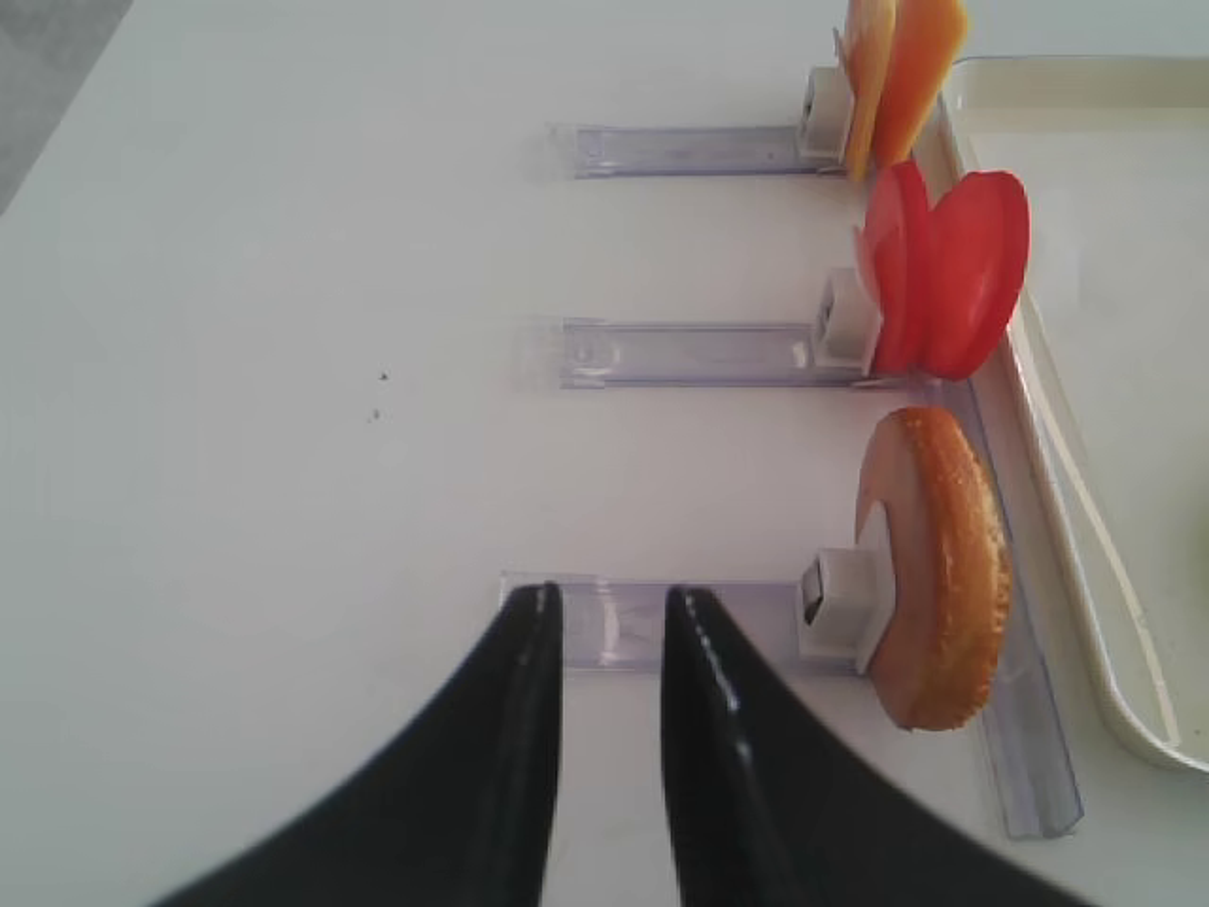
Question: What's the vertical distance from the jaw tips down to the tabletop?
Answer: 20.1 cm.

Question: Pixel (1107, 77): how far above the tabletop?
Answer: 1.6 cm.

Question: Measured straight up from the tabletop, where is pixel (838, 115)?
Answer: 3.0 cm.

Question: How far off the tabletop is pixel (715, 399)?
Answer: 0.0 cm.

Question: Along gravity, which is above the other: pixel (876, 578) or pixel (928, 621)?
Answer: Pixel (928, 621).

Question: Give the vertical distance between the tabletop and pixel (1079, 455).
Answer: 0.0 cm.

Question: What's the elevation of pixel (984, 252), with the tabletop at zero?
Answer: 7.5 cm.

